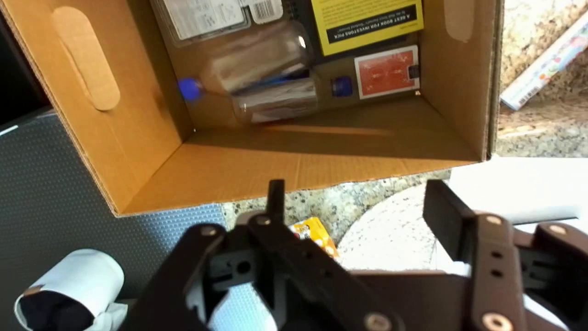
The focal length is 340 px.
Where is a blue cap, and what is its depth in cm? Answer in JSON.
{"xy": [189, 85], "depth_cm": 55.3}
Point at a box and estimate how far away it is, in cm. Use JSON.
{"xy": [166, 163], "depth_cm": 48.8}
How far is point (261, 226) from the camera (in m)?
0.12
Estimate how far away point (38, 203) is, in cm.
171.6
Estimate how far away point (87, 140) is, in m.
0.35
